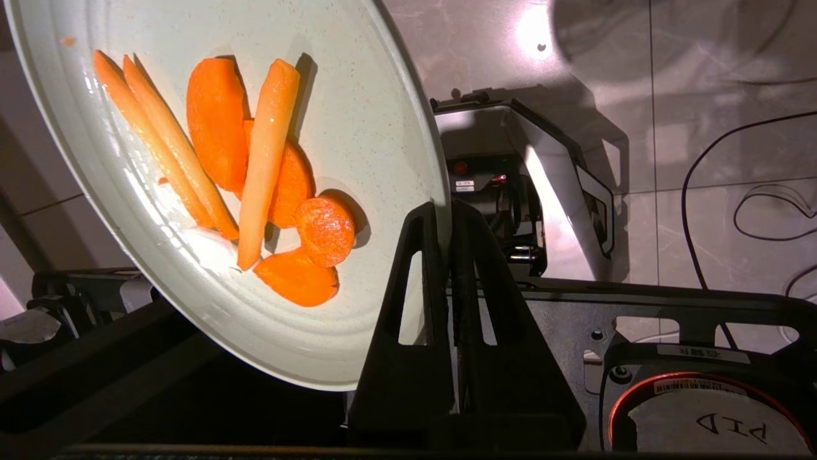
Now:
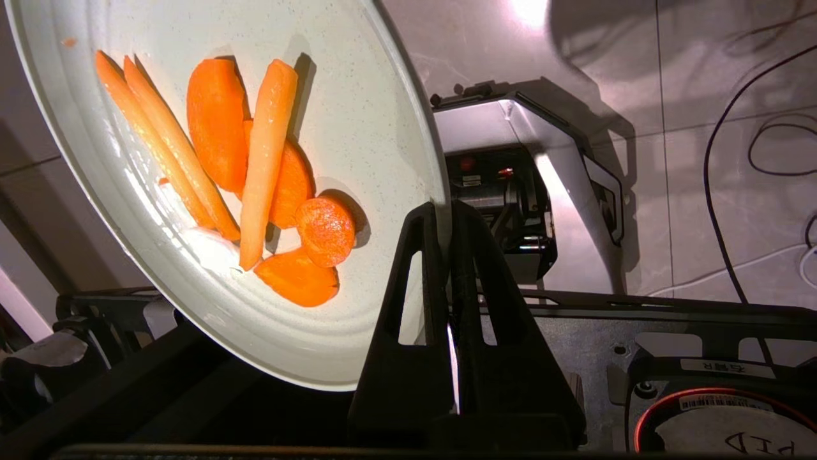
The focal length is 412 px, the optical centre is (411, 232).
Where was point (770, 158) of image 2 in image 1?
[753, 223]
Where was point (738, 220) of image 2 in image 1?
[723, 278]
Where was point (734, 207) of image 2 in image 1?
[720, 265]
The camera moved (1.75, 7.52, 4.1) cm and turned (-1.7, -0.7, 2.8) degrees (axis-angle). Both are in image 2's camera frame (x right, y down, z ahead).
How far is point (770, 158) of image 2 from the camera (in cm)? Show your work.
Same point in image 1: (753, 223)
Lens distortion: small
Corrected for the turn = (753, 223) rotated by (1.7, 0.7, -2.8) degrees = (761, 194)
Shift in y = 194 - 158 = 36 px
Pixels from centre = 194 - 232 = -38 px
Depth = (focal length * move down - pixels from centre * move ahead) / shift = (412 * 7.52 - (-38) * 4.1) / 36 = (3098.24 - (-155.8)) / 36 = 3254.04 / 36 = 90.4 cm
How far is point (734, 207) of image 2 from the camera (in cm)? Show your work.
Same point in image 1: (720, 265)
Lens distortion: small
Corrected for the turn = (720, 265) rotated by (1.7, 0.7, -2.8) degrees = (728, 238)
Shift in y = 238 - 207 = 31 px
Pixels from centre = 238 - 232 = 6 px
Depth = (focal length * move down - pixels from centre * move ahead) / shift = (412 * 7.52 - 6 * 4.1) / 31 = (3098.24 - 24.6) / 31 = 3073.64 / 31 = 99.1 cm
